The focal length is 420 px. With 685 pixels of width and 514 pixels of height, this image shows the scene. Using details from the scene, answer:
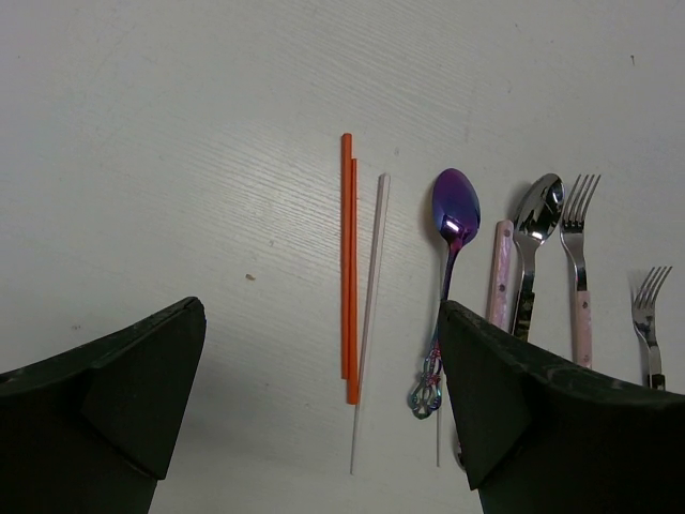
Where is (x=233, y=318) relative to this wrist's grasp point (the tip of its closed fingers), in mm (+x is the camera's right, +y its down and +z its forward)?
(-68, 25, 155)

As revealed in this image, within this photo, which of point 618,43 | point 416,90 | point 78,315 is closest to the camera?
point 78,315

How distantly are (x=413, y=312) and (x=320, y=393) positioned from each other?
0.096 meters

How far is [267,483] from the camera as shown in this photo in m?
0.306

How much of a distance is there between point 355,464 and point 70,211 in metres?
0.275

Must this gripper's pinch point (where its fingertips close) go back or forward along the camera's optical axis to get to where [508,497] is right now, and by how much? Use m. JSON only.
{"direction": "back", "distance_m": 0.062}

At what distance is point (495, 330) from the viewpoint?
11.0 cm

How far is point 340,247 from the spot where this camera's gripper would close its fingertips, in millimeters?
177

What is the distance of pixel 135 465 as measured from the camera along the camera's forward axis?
99 mm

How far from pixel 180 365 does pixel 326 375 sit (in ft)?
0.667

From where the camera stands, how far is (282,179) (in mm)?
316

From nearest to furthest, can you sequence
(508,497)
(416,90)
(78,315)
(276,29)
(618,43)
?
(508,497)
(78,315)
(276,29)
(416,90)
(618,43)

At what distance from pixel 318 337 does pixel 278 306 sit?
3.8 cm

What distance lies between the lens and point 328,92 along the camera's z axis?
32.6 cm

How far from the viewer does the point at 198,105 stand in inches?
11.98

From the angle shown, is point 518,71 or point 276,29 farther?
point 518,71

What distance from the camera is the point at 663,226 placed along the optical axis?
391mm

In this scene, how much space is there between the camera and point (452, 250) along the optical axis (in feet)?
1.070

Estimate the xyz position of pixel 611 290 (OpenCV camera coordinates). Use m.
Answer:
(0.251, 0.027, 0.376)

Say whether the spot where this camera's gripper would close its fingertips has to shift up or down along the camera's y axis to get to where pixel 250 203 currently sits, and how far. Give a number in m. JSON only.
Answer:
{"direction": "up", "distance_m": 0.059}

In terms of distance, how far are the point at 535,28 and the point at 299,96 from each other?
0.741 ft

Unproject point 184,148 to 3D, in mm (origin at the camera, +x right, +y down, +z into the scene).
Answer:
(-108, -81, 301)

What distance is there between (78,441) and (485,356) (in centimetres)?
8.8

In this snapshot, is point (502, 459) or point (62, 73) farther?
point (62, 73)

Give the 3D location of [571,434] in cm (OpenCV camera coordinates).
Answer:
(3.6, 2.6, 6.3)

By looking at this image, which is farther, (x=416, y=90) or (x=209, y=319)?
(x=416, y=90)

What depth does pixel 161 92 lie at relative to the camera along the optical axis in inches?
11.77
